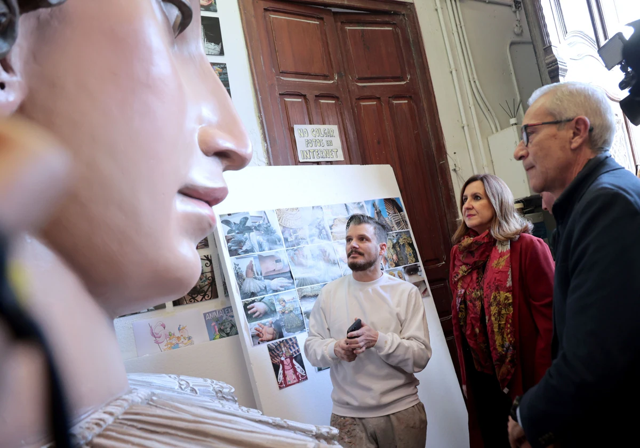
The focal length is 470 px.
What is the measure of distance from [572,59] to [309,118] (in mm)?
1896

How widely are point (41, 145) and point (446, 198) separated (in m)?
3.17

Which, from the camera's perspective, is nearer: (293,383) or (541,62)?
(293,383)

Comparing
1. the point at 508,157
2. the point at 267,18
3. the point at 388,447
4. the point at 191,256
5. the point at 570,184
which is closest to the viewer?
the point at 191,256

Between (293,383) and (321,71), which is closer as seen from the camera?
(293,383)

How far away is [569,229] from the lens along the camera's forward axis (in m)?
1.14

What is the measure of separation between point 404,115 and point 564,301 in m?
2.35

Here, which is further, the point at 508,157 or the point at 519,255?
the point at 508,157

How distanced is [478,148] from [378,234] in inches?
68.4

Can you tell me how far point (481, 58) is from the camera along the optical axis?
3.67m

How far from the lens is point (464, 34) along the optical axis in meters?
3.59

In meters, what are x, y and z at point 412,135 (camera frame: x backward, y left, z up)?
(-3.32, -0.66, 0.63)

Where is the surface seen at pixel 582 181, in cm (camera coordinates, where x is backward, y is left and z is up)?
(-119, -67, 11)

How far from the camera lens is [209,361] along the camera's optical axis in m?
2.12

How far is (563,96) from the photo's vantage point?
4.58 feet

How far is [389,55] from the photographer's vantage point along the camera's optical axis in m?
3.35

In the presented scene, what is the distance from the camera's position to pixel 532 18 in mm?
3170

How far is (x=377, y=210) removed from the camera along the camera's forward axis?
2.68 metres

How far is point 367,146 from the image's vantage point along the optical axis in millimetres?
3117

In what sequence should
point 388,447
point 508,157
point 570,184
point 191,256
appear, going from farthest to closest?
1. point 508,157
2. point 388,447
3. point 570,184
4. point 191,256

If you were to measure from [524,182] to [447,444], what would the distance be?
1834 mm

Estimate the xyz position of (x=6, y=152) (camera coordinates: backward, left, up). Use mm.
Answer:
(-295, 198, 45)

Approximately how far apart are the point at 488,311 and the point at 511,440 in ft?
2.06
